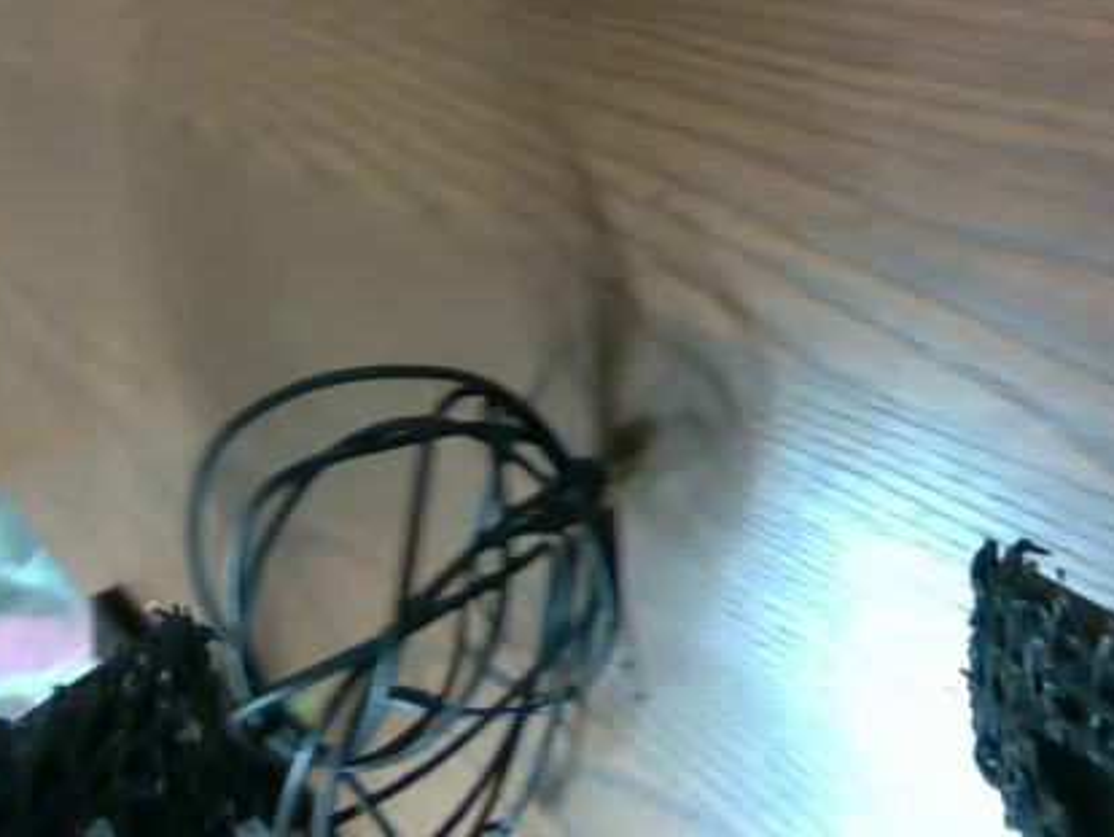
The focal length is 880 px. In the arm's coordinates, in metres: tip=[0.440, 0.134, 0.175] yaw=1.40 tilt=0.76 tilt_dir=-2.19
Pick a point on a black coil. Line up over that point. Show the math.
Black coil: at (544, 528)
Where the gripper would land: (1013, 418)
Offset right in the image ≈ -0.155 m
Offset up in the image ≈ -0.061 m
Image right, in the arm's axes = (cos(yaw), sin(yaw)) = (cos(1.40), sin(1.40)) = (0.170, 0.985)
Image up, in the arm's axes = (-sin(yaw), cos(yaw)) = (-0.985, 0.170)
Move = offset right * image right + offset up * image up = -0.155 * (0.170, 0.985) + (-0.061) * (-0.985, 0.170) = (0.034, -0.163) m
Goal = tip + move = (0.440, 0.134) + (0.034, -0.163) = (0.474, -0.029) m
Distance to move = sqrt(0.034^2 + (-0.163)^2) = 0.167 m
Lined up to begin with (within 0.02 m)? 0.167 >= 0.02, so no
